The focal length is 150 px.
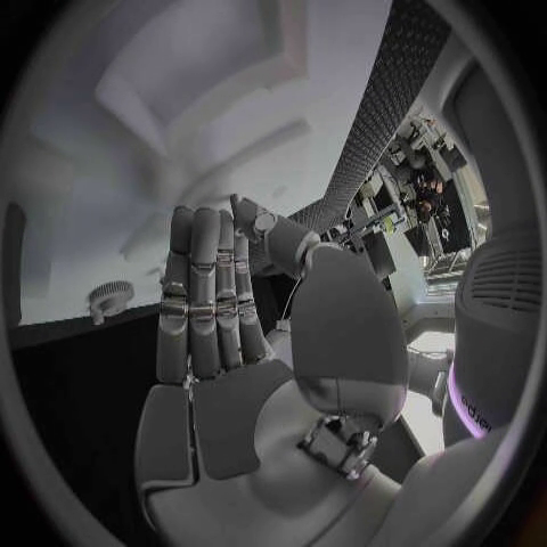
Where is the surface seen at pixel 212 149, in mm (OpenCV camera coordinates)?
(-33, -58, 76)

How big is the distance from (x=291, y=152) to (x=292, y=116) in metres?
0.031

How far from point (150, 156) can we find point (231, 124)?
0.045 meters

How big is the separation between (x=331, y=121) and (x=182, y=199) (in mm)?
123

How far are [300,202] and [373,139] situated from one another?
0.127 m

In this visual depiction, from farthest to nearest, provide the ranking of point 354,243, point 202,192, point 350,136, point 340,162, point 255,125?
point 354,243, point 340,162, point 350,136, point 202,192, point 255,125

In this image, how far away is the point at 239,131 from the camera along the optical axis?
0.240 ft

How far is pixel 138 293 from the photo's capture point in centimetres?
18.4

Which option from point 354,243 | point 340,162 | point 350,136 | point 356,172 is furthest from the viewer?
point 354,243

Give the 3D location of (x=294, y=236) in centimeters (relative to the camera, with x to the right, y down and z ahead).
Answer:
(1.5, -1.7, 8.6)

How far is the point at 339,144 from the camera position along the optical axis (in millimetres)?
124

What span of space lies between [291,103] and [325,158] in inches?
3.33

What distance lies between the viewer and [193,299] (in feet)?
0.266

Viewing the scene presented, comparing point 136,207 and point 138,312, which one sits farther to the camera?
point 138,312

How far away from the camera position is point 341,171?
19.6cm

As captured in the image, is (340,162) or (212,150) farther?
(340,162)

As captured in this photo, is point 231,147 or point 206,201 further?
point 206,201

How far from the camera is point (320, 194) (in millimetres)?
224

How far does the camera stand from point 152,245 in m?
0.119

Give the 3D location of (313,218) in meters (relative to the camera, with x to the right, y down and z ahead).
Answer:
(0.106, -0.103, 0.346)

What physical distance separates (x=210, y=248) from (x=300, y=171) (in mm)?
110

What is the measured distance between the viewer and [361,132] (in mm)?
126

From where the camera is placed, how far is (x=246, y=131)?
0.075 metres
